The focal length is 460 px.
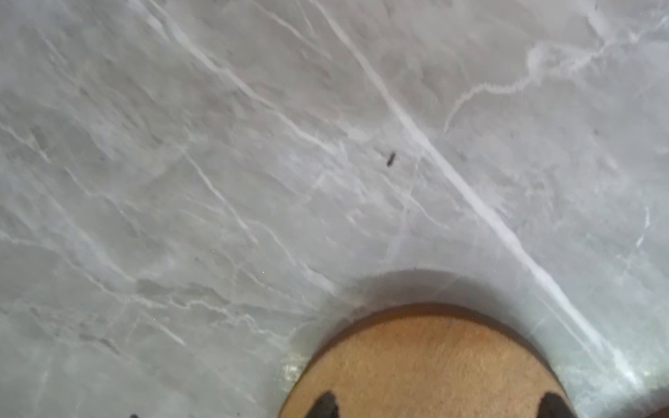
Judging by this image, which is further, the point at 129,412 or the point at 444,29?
the point at 129,412

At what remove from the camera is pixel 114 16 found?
178 millimetres

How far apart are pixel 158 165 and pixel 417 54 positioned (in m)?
0.098

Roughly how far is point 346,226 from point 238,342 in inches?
2.15

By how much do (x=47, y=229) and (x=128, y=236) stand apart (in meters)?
0.029

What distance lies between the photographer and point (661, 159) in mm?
139

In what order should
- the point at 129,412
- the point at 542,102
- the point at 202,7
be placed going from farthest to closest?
the point at 129,412 → the point at 202,7 → the point at 542,102

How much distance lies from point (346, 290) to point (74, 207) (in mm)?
100

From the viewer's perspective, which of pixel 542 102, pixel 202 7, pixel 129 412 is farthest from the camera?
pixel 129 412

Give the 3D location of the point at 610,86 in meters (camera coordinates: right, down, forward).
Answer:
(0.094, -0.039, 0.140)

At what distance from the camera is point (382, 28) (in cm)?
15.6

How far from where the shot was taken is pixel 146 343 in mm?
190

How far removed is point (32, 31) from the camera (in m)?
0.186

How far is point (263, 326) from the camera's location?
0.589ft

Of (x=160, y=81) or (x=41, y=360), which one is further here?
(x=41, y=360)

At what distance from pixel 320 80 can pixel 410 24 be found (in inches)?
1.43

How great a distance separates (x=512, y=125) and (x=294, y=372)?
0.370 feet

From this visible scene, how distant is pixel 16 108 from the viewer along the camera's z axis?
0.191 meters

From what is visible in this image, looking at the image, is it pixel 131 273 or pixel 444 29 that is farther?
pixel 131 273

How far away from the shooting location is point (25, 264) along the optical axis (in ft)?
0.646

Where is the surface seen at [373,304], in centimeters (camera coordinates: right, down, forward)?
(1.5, 3.1, 17.0)

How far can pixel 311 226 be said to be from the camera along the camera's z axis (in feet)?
0.561

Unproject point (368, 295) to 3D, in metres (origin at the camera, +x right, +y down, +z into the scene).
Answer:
(0.014, 0.028, 0.170)
